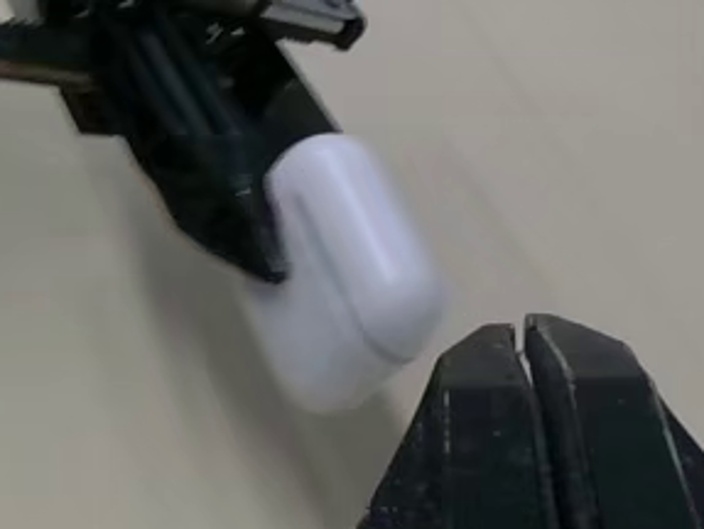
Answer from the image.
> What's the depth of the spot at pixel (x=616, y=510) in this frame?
approximately 0.063 m
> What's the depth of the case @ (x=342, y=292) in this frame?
approximately 0.204 m
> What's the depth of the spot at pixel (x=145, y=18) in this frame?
approximately 0.238 m
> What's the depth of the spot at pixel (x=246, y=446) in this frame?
approximately 0.292 m
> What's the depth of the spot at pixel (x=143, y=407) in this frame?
approximately 0.297 m
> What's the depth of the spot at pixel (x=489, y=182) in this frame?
approximately 0.396 m
